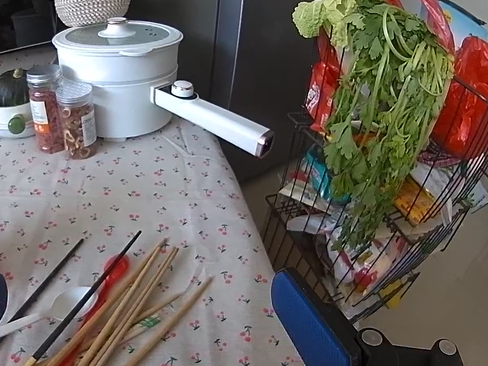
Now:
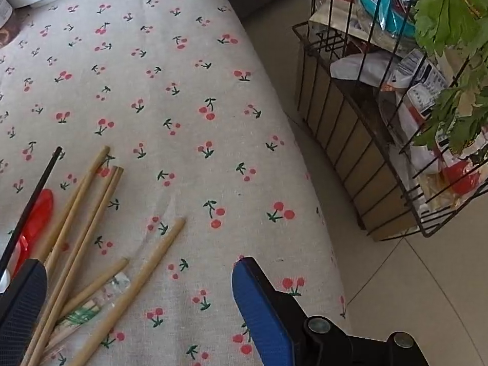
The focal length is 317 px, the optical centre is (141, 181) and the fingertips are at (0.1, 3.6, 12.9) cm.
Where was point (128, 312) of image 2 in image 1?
[178, 322]
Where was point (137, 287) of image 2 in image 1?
[184, 309]
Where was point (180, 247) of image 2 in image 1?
[209, 291]
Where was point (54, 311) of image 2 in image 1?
[131, 318]
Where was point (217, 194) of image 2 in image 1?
[228, 269]
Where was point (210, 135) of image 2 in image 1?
[224, 242]
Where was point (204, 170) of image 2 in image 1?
[221, 257]
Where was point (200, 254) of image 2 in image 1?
[220, 295]
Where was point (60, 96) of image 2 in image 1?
[132, 204]
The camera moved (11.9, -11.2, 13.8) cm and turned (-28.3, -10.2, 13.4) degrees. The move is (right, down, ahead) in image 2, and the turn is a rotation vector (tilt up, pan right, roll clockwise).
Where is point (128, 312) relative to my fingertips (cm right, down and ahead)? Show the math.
Match in image 1: (178, 322)
Lens distortion: large, but it mostly cancels out here
With the camera's turn undone = (178, 322) rotated by (28.3, 10.2, -13.4) degrees = (245, 142)
Disparity in y = 142 - 312 = -170 px
Pixels from centre = 142 - 181 = -39 px
Depth = (focal length · move down - pixels from centre · move ahead) / disparity = (317 · (-11.2) - (-39) · 13.8) / (-170) = (-3550.4 - (-538.2)) / (-170) = -3012.2 / (-170) = 17.7 cm
Right of the camera ≈ -0.8 cm
Down from the camera ≈ 7.8 cm
From the fingertips = (right, down, depth) - fingertips = (-0.8, 7.8, 17.7) - (0.1, 3.6, 12.9) = (-0.9, 4.2, 4.8) cm
Between the fingers? no
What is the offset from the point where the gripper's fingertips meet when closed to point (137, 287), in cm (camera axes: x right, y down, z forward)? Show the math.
Match in image 1: (184, 309)
Lens distortion: small
With the camera's turn undone = (184, 309) rotated by (28.3, 10.2, -13.4) degrees = (250, 129)
Disparity in y = 129 - 287 = -158 px
Pixels from centre = 129 - 181 = -52 px
Depth = (focal length · move down - pixels from centre · move ahead) / disparity = (317 · (-11.2) - (-52) · 13.8) / (-158) = (-3550.4 - (-717.6)) / (-158) = -2832.8 / (-158) = 17.9 cm
Right of the camera ≈ -0.3 cm
Down from the camera ≈ 6.2 cm
From the fingertips = (right, down, depth) - fingertips = (-0.3, 6.2, 17.9) - (0.1, 3.6, 12.9) = (-0.4, 2.6, 5.0) cm
Between the fingers? no
